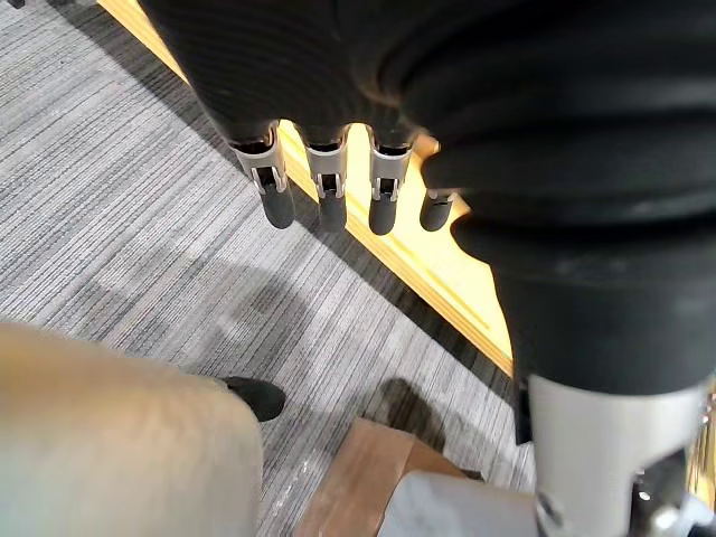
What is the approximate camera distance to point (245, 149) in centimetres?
11.4

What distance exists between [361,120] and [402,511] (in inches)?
18.65

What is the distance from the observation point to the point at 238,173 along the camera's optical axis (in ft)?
2.039

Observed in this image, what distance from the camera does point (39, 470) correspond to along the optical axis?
0.087 metres

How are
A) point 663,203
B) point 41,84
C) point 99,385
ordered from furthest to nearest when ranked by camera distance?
1. point 41,84
2. point 99,385
3. point 663,203

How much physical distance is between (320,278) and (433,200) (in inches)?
20.82

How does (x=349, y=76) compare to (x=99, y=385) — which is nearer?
(x=349, y=76)

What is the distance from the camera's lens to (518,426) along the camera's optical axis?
80 mm

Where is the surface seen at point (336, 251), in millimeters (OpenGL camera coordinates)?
(-63, 57, -684)

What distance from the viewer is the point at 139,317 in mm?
514

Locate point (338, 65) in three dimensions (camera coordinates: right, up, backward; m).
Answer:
(-0.005, 0.041, -0.064)

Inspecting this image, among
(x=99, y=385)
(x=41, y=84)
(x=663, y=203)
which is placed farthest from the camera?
(x=41, y=84)

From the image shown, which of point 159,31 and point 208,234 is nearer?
point 159,31

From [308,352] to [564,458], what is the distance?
1.903ft

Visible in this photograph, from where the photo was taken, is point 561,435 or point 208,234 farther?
point 208,234

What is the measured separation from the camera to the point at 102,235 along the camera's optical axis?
1.679 ft

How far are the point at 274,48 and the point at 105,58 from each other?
28.22 inches

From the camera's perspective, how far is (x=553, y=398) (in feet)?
0.220

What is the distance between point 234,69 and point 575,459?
0.104 meters

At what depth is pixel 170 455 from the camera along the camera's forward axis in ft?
0.391

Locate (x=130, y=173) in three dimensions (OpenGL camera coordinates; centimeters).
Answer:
(-37.9, 16.9, -54.2)

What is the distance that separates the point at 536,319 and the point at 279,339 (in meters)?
0.581

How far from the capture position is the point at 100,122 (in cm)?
53.5
